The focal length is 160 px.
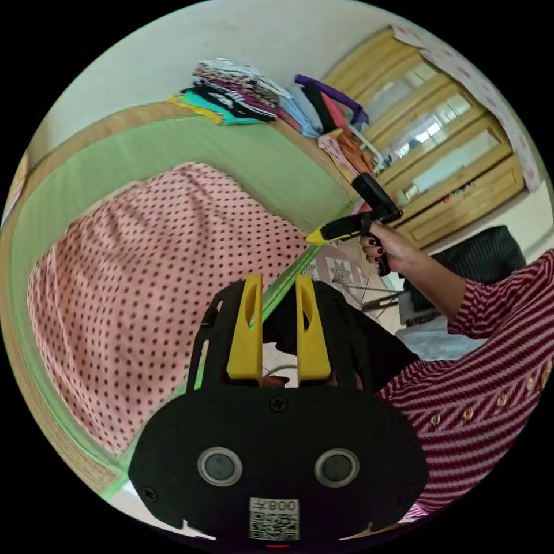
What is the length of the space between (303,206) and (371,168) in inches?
41.88

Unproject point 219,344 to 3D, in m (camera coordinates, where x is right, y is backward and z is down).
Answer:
(-0.029, -0.071, 0.031)

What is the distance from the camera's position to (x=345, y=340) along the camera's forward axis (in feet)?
0.243

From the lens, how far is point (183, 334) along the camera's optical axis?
210 millimetres

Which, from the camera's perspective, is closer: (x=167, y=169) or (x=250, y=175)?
(x=167, y=169)

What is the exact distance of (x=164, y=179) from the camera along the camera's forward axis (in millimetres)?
279

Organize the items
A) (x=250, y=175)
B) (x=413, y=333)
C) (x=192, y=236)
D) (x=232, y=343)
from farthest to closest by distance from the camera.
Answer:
(x=413, y=333)
(x=250, y=175)
(x=192, y=236)
(x=232, y=343)

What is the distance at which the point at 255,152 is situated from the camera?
0.499m

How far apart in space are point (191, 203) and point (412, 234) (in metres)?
1.711

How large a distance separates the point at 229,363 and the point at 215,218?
319mm

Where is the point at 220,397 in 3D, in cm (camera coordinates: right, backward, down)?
(-2.1, -4.7, 4.2)

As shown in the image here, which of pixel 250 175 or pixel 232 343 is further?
pixel 250 175

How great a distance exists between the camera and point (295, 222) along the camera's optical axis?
17.56 inches

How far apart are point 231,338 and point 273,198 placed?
18.08 inches

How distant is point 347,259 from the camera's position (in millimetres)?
1493

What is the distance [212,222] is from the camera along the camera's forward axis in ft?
1.000

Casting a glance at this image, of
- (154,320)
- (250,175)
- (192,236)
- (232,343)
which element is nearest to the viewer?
(232,343)

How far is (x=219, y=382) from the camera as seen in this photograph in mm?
56

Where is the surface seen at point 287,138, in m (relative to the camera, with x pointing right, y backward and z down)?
(0.041, -0.683, -0.783)

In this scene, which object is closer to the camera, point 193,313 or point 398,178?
point 193,313

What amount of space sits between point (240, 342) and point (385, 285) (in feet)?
7.230

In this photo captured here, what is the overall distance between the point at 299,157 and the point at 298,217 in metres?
0.457

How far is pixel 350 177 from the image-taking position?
0.846 meters
